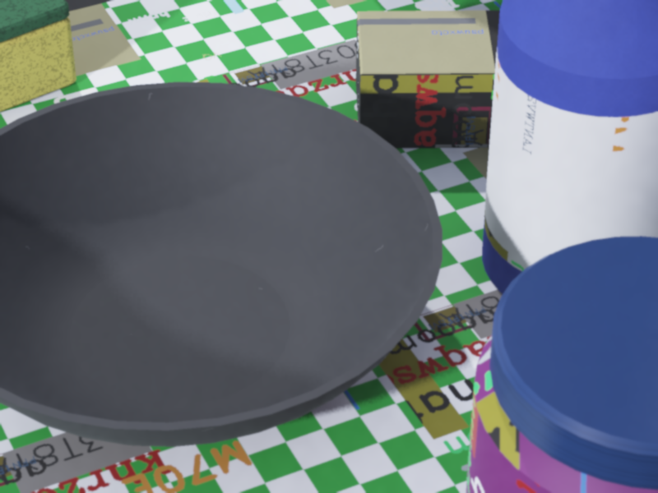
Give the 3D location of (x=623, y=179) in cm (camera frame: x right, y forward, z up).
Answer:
(9.0, 54.7, 2.0)

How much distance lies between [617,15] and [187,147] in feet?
0.547

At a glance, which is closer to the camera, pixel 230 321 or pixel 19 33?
pixel 230 321

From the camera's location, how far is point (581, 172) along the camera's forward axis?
1.793 ft

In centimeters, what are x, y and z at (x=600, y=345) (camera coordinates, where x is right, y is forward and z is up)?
(6.4, 42.4, -2.3)

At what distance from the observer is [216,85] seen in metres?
0.614

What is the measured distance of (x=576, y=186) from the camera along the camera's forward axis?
550mm

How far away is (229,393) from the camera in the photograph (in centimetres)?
55.4

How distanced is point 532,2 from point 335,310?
0.118 m

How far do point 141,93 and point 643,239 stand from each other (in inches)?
8.65

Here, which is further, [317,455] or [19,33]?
[19,33]

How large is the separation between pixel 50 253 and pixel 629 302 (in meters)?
0.230

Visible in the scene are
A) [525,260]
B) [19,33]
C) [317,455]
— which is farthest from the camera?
[19,33]

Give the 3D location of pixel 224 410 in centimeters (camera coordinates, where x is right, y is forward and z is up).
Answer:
(-3.2, 54.8, -5.0)

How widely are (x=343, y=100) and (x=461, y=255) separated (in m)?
0.099

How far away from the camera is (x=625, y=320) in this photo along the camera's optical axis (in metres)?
0.431

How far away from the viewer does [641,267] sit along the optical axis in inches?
17.57

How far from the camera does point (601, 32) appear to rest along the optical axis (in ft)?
1.713

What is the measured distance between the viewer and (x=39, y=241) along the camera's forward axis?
0.595 metres

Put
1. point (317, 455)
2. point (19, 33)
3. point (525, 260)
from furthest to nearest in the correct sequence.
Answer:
point (19, 33), point (525, 260), point (317, 455)

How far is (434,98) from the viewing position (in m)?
0.642
